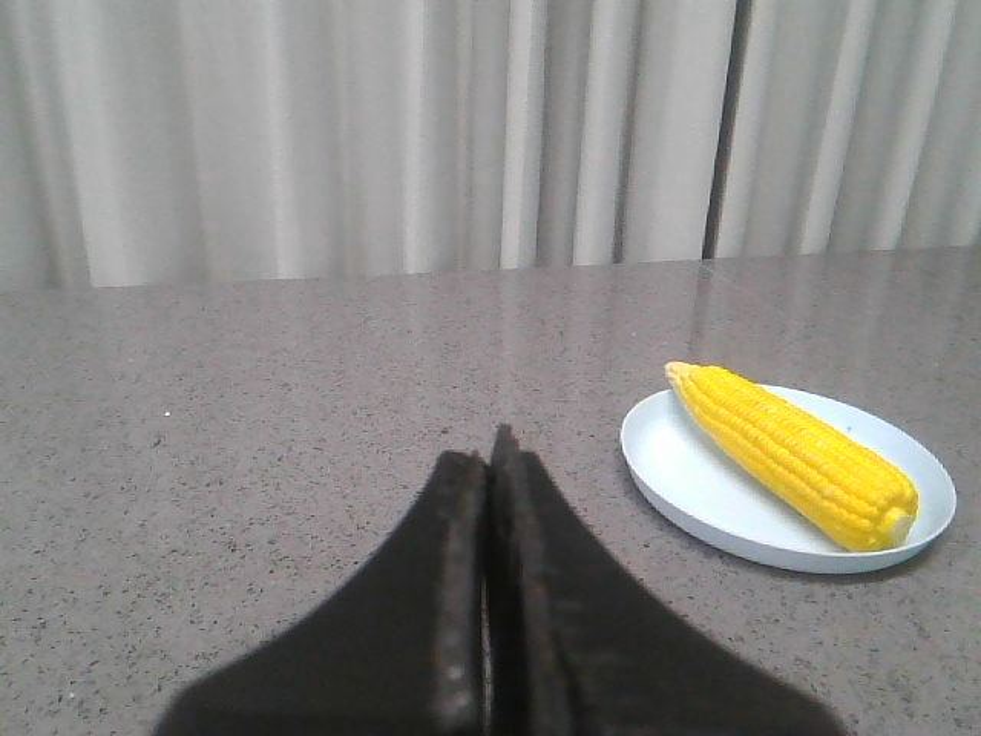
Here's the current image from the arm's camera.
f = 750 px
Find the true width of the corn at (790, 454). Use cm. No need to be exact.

~5 cm

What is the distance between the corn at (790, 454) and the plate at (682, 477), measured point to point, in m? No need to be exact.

~0.06 m

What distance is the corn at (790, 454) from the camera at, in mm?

~414 mm

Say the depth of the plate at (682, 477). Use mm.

~450 mm

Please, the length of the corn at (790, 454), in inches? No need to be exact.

~7 in

